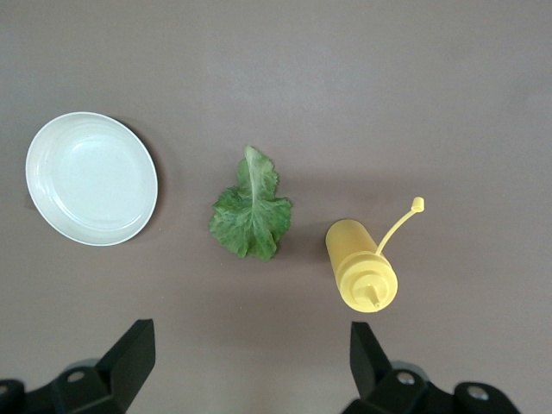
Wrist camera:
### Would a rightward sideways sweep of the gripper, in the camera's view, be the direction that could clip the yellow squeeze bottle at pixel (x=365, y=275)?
yes

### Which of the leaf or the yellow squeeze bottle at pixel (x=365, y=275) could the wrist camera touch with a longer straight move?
the leaf

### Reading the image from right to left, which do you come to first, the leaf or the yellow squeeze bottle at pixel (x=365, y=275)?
the yellow squeeze bottle

